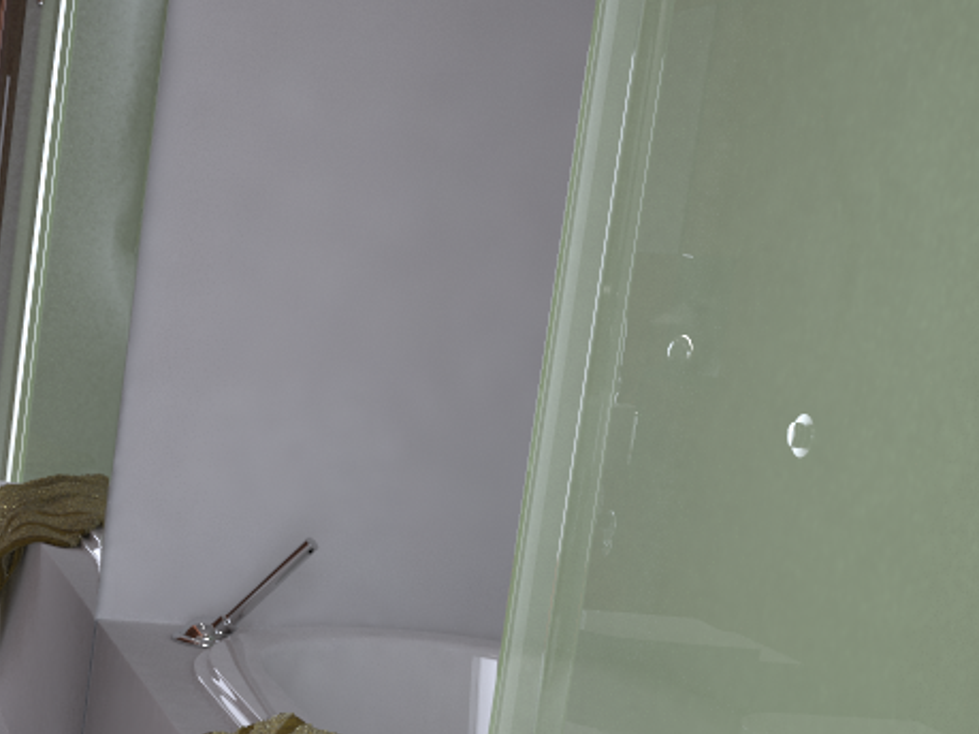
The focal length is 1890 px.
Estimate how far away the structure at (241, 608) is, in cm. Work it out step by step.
Opposite edges: (180, 643), (316, 543)
Actual size ≈ 28.2 cm
Apparent size = √((316 - 180)² + (643 - 543)²) = 169 px
Distance = focal length · actual size / apparent size = 1890 · 28.2 / 169 = 315.4 cm
